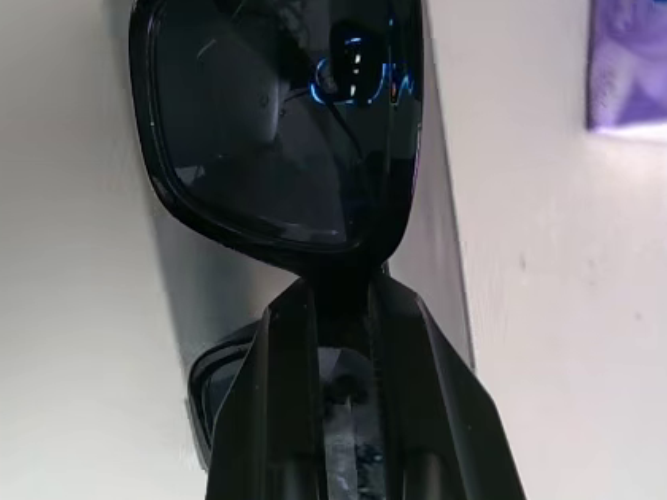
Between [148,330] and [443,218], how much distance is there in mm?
127

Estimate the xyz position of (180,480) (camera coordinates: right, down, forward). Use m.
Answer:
(-0.053, 0.080, 0.212)

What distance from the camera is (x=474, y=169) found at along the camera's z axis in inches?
10.49

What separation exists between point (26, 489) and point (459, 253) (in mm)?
183

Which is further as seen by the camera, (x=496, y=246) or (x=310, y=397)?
(x=496, y=246)

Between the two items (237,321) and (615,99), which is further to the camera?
(615,99)

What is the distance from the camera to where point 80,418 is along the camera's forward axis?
0.641 ft

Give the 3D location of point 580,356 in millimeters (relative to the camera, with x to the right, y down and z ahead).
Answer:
(117, 51, 302)

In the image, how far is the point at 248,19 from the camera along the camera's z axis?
0.395 feet

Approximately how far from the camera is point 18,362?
0.186m

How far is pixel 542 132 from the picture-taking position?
0.930 ft

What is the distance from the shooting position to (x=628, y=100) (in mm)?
272

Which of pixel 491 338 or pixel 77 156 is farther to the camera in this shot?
pixel 491 338

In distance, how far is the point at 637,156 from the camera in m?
0.313

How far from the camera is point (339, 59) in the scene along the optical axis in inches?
4.68

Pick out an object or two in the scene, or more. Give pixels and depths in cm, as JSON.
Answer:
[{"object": "black sunglasses", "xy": [275, 91], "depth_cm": 12.2}]

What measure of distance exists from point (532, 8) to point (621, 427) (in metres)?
0.207

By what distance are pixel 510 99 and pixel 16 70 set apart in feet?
0.637
